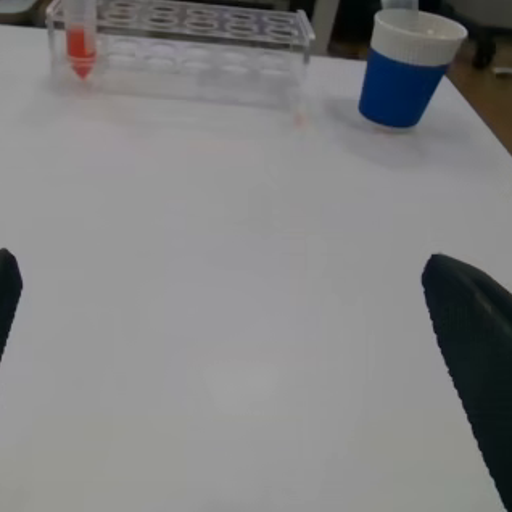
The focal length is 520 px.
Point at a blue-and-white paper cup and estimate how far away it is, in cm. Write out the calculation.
Location: (417, 37)
Opposite edges: (368, 61), (442, 76)
Size in pixels = sqrt((442 - 368)^2 + (76 - 61)^2) = 76 px
Real size ≈ 6.5 cm
Depth = focal length * real size / size in pixels = 520 * 6.5 / 76 = 44.5 cm
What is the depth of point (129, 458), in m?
0.243
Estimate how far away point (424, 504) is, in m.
0.238
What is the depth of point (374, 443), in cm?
25.9
